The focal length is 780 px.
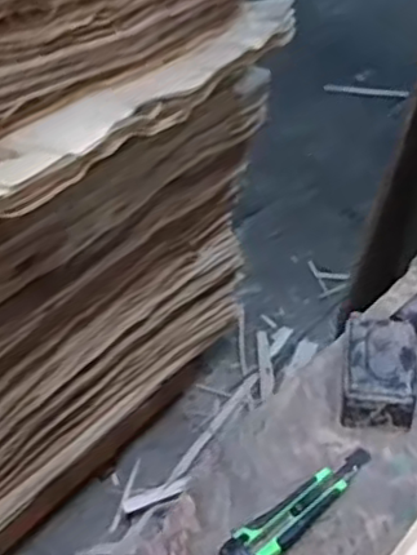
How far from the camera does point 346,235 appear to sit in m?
2.185

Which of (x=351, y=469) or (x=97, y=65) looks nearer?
(x=351, y=469)

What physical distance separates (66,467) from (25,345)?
14.30 inches

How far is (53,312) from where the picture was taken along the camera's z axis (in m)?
1.247

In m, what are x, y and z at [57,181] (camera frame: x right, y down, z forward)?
(-0.183, -0.115, 0.978)

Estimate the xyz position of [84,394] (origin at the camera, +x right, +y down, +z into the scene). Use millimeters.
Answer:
(-230, 218, 1451)

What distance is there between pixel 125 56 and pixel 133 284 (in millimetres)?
460

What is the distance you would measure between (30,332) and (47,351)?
89mm

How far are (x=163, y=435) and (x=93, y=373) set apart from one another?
31.9 cm

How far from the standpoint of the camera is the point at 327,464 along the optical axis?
0.774 m

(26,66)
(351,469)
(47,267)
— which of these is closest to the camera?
(351,469)

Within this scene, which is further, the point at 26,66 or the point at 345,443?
the point at 26,66

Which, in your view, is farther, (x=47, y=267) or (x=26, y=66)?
(x=47, y=267)

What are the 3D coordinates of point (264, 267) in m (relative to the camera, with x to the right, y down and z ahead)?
(0.145, -0.023, 2.038)

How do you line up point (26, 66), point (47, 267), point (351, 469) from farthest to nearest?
point (47, 267) → point (26, 66) → point (351, 469)

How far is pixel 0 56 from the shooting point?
967mm

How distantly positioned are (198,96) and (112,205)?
0.203m

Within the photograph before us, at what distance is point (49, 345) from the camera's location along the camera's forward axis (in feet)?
4.234

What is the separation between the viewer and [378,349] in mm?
793

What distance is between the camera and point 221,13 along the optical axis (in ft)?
4.274

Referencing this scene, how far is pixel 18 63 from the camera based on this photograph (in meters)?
0.995

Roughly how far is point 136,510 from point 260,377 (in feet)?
1.442

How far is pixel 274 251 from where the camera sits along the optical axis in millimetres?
2080
